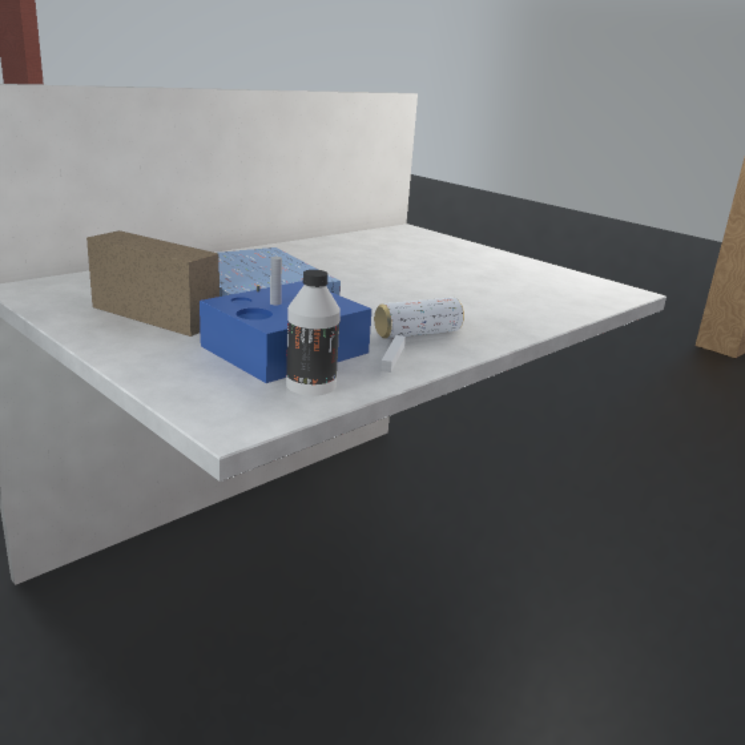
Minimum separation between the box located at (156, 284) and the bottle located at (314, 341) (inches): 7.9 in
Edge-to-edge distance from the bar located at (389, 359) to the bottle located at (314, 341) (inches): 3.0 in
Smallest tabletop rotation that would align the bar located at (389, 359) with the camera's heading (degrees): 11 deg
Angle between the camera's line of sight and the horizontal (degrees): 23 deg
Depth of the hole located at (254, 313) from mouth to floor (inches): 0.3 in
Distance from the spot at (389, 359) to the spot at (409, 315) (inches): 4.9 in
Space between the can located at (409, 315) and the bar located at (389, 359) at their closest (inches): 0.3 in
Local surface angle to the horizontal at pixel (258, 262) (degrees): 0 deg
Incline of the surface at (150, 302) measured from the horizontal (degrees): 90 deg
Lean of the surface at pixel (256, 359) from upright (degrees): 0 deg
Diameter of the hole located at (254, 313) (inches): 1.9 in
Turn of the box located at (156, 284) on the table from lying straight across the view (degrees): 29 deg
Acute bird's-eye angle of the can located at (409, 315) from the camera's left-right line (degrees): 26 deg
